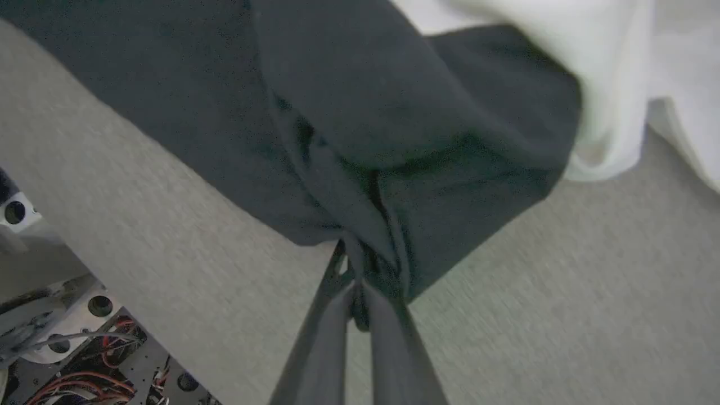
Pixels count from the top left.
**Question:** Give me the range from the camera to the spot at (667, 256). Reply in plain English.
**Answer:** The estimated depth of the spot at (667, 256) from the camera is 0.135 m.

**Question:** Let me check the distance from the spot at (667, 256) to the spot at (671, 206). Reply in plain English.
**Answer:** distance from the spot at (667, 256) to the spot at (671, 206) is roughly 0.026 m

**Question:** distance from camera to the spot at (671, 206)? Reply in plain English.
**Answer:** The spot at (671, 206) has a depth from the camera of 0.134 m.

